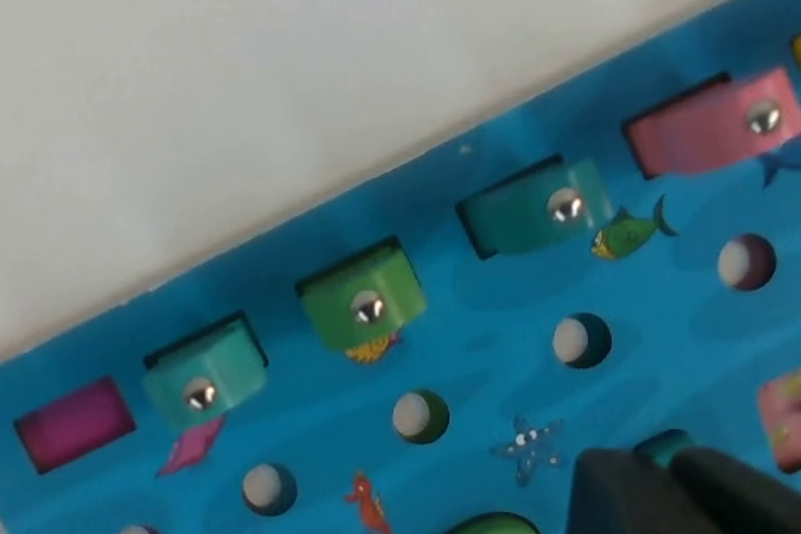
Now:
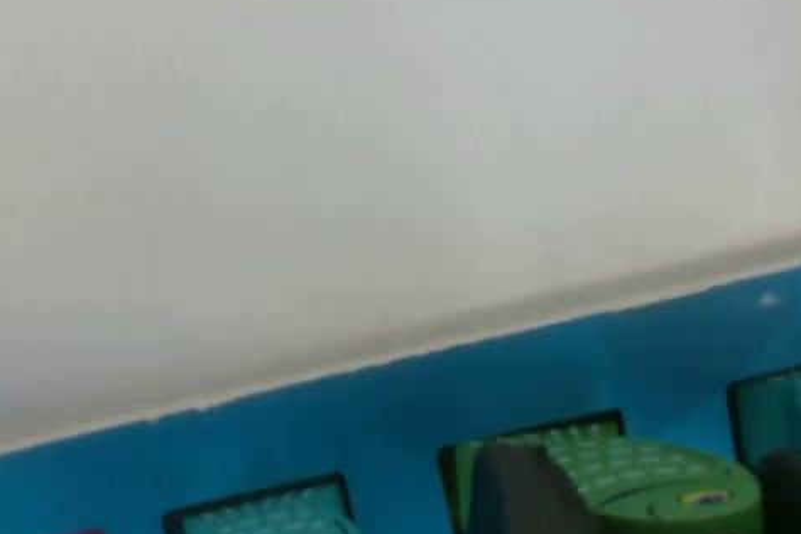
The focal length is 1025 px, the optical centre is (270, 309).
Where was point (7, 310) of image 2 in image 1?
[31, 263]
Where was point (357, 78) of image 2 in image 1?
[199, 80]
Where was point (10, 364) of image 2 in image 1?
[40, 295]
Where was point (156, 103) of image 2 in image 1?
[88, 122]
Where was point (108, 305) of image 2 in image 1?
[88, 246]
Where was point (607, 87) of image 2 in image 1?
[344, 50]
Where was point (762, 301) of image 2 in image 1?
[461, 151]
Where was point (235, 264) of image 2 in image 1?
[155, 205]
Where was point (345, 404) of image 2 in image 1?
[232, 269]
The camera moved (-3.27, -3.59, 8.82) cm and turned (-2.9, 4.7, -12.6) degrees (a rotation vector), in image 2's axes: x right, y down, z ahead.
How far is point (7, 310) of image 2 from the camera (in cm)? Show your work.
Match in image 1: (31, 263)
Lens distortion: small
With the camera's turn undone = (31, 263) rotated by (2.9, -4.7, 12.6) degrees = (-38, 148)
Parallax in y = 148 - 310 = -162 px
Pixels from centre = 148 - 309 = -161 px
Depth = (focal length · move down - pixels from centre · move ahead) / parallax = (1025 · (-3.59) - (-161) · 8.82) / (-162) = (-3679.75 - (-1420.02)) / (-162) = -2259.73 / (-162) = 13.9 cm
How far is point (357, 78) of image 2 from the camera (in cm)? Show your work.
Match in image 1: (199, 80)
Lens distortion: small
With the camera's turn undone = (199, 80) rotated by (2.9, -4.7, 12.6) degrees = (172, 4)
Parallax in x = 172 - 357 = -185 px
Pixels from centre = 172 - 270 = -98 px
Depth = (focal length · move right - pixels from centre · move ahead) / parallax = (1025 · (-3.27) - (-98) · 8.82) / (-185) = (-3351.75 - (-864.36)) / (-185) = -2487.39 / (-185) = 13.4 cm
